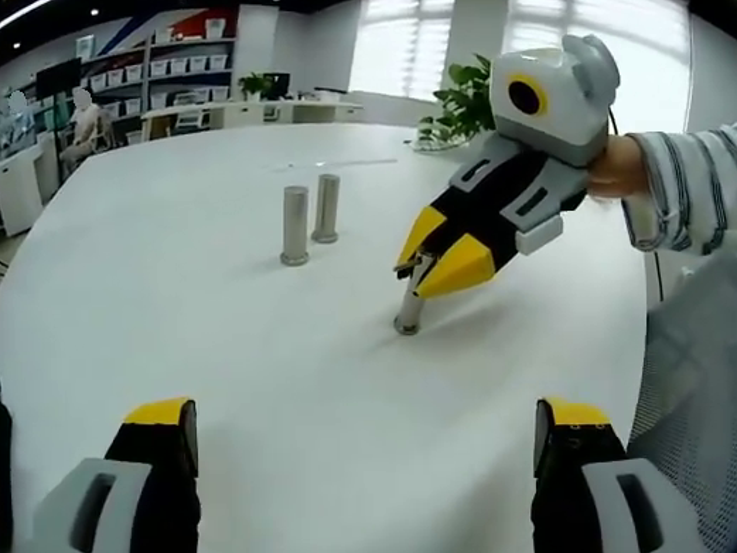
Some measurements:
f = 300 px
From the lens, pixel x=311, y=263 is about 10.2 inches away.
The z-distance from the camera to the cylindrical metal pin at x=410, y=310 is 7.6 inches.
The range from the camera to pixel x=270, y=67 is 159.2 inches.
